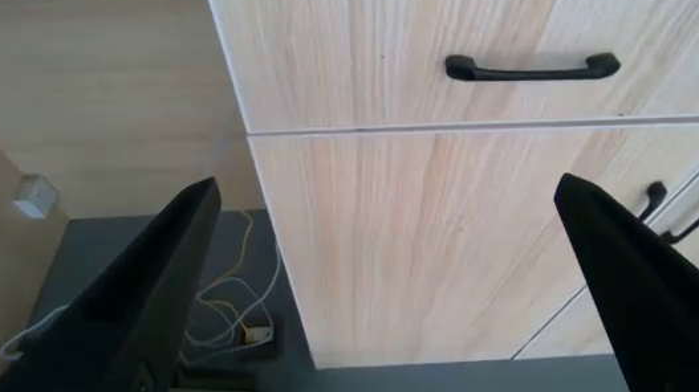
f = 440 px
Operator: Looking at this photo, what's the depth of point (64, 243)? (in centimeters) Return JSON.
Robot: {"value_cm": 137}
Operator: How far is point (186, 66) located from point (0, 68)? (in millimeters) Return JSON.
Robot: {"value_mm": 389}
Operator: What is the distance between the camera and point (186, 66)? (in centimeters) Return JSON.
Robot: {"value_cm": 100}
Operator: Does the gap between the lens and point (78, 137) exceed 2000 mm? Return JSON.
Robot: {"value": false}
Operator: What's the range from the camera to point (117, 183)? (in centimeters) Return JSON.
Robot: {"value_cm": 129}
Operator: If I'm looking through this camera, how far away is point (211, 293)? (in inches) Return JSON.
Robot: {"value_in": 51}
